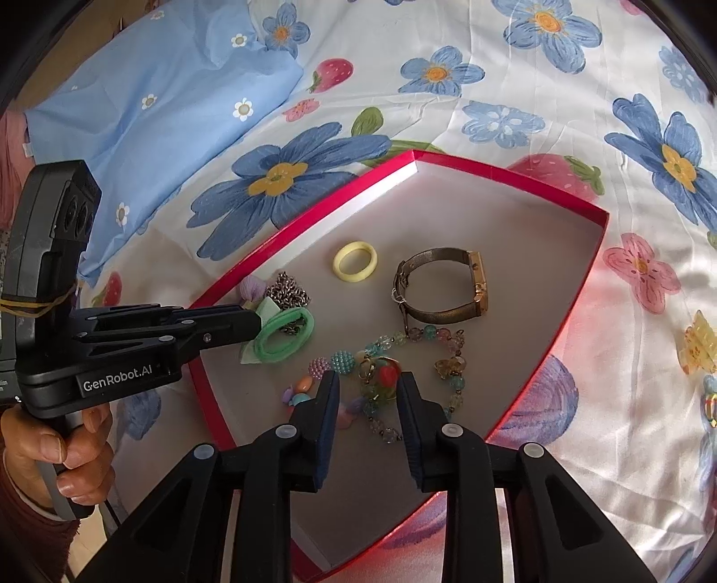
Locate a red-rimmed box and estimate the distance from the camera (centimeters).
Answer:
(309, 228), 23.9 centimeters

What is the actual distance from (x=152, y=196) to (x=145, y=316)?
40.9 centimetres

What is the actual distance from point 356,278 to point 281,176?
221 millimetres

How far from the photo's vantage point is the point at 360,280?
7.81 inches

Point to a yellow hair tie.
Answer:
[355,261]

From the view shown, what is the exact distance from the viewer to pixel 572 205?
16.4 cm

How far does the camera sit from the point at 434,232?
8.22 inches

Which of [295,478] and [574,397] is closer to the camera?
[295,478]

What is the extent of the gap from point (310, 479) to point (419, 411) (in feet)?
0.145

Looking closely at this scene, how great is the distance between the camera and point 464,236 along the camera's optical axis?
0.647ft

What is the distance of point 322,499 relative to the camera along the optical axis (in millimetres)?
112

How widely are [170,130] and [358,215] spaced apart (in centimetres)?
46.3

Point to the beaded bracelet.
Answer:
(421,334)

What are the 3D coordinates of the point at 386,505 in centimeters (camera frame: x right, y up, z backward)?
(1.1, -9.1, -10.3)

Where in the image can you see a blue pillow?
(148, 94)

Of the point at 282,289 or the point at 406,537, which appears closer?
the point at 406,537

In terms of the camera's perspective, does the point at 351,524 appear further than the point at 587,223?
No

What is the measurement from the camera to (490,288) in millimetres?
163

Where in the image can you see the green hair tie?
(287,334)

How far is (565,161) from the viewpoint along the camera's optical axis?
213 mm

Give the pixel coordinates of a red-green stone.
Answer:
(386, 376)

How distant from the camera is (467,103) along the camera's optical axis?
0.943 ft

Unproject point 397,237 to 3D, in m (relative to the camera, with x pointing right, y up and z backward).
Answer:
(0.028, 0.056, -0.216)
